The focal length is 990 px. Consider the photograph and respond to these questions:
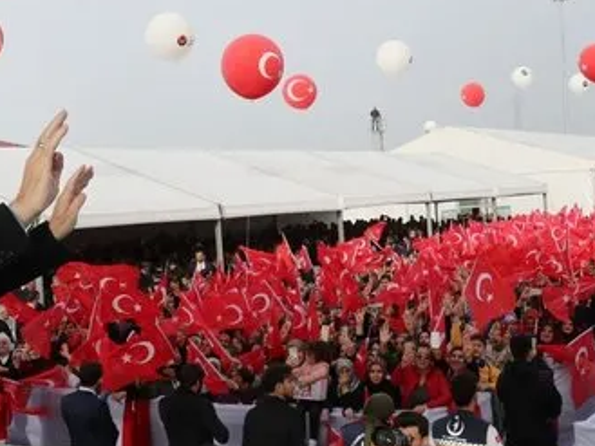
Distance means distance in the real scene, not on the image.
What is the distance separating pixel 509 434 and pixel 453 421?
4.78 ft

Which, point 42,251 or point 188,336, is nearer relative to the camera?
point 42,251

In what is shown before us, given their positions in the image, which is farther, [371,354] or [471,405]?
[371,354]

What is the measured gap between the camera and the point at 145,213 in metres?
17.5

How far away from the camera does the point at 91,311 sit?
11152 millimetres

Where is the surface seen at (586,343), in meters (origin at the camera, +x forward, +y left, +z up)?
(7.76, -2.30, -0.97)

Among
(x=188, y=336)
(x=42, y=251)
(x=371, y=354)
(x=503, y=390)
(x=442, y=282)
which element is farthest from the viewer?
(x=442, y=282)

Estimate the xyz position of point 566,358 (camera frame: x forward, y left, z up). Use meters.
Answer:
(7.77, -2.14, -1.08)

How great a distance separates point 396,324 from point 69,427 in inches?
170

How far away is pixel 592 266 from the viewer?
523 inches

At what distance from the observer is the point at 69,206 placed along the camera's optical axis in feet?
5.77

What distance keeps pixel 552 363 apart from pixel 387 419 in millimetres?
3161

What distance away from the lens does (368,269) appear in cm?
1439

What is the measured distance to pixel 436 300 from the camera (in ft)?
38.9

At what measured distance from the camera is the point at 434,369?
7.68 metres

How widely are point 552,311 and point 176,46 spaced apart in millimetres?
6423

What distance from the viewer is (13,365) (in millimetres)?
10098

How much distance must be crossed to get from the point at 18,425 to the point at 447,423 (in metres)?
4.94

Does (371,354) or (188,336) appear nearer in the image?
(371,354)

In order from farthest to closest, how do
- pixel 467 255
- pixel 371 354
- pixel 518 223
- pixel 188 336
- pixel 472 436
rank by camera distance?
pixel 518 223 > pixel 467 255 > pixel 188 336 > pixel 371 354 > pixel 472 436

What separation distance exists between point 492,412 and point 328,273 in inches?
261

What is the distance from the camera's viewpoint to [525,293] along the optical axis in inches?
442

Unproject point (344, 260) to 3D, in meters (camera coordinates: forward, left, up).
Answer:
(14.43, -0.69, -0.55)
